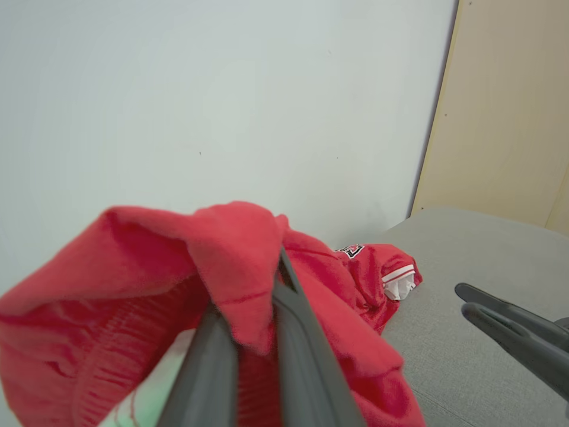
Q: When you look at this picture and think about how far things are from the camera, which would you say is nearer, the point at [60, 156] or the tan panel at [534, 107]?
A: It's the point at [60, 156].
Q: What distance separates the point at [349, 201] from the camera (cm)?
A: Its depth is about 116.6 centimeters.
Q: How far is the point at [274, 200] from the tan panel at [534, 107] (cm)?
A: 121.3 centimeters
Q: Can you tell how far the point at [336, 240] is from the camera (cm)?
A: It's roughly 117.1 centimeters from the lens.
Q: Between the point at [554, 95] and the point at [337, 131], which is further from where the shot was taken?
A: Looks like the point at [554, 95].
